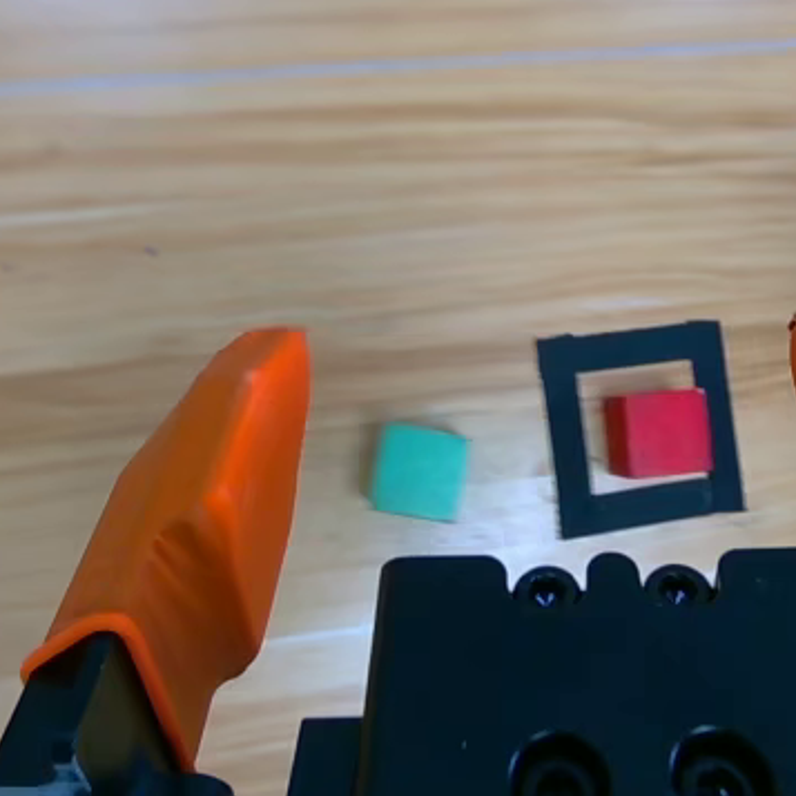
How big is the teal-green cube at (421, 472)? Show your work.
Real size ≈ 4.1 cm
Edges: (374, 464), (462, 479)
Size in pixels = √((462 − 374)² + (479 − 464)²) = 89 px
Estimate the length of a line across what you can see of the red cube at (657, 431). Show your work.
Real size ≈ 3.9 cm
Edges: (653, 394), (662, 476)
Size in pixels = √((662 − 653)² + (476 − 394)²) = 82 px
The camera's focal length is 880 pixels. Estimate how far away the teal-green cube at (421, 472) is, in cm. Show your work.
Depth = focal length × real size / size in pixels = 880 × 4.1 / 89 = 40.5 cm
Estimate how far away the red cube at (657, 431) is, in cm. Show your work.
Depth = focal length × real size / size in pixels = 880 × 3.9 / 82 = 41.9 cm
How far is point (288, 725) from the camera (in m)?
0.42
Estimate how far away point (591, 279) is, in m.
0.47
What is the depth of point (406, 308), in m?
0.45
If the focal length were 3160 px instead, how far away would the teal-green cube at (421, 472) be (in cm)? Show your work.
Depth = focal length × real size / size in pixels = 3160 × 4.1 / 89 = 145.6 cm
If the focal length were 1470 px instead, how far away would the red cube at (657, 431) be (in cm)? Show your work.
Depth = focal length × real size / size in pixels = 1470 × 3.9 / 82 = 69.9 cm
